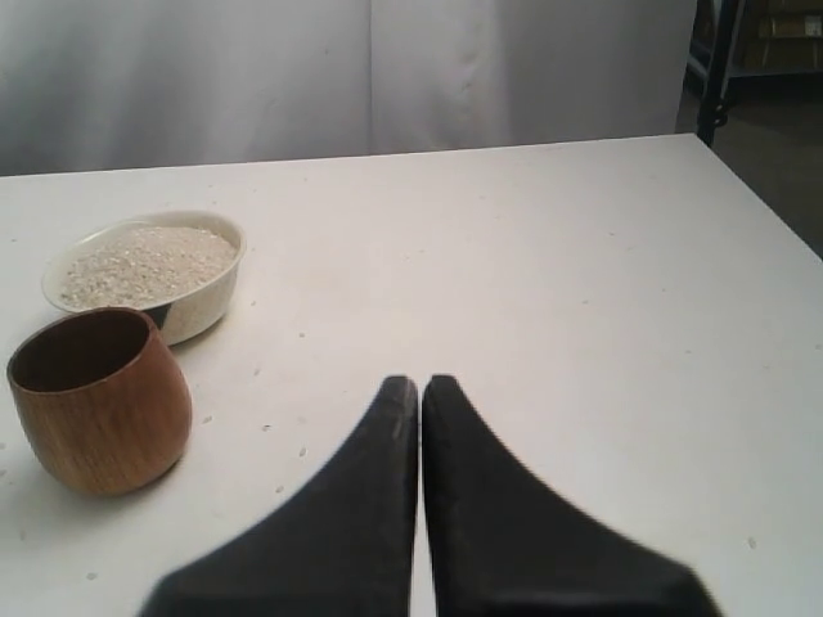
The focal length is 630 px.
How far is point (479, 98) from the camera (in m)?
0.838
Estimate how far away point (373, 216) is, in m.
0.562
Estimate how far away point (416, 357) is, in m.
0.401
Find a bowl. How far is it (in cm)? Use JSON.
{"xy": [181, 315], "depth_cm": 39.1}
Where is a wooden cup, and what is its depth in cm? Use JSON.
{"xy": [98, 384], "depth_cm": 28.5}
